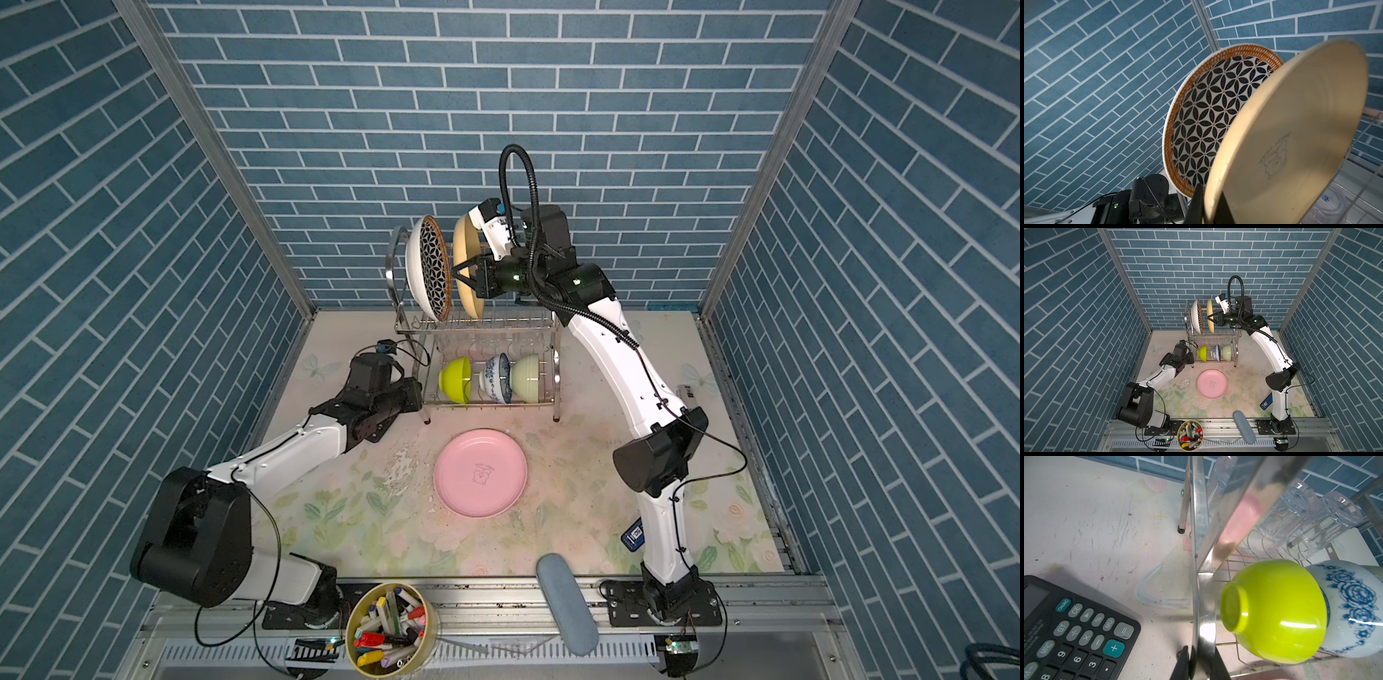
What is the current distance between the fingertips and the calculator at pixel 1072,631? That's about 16.5 cm.
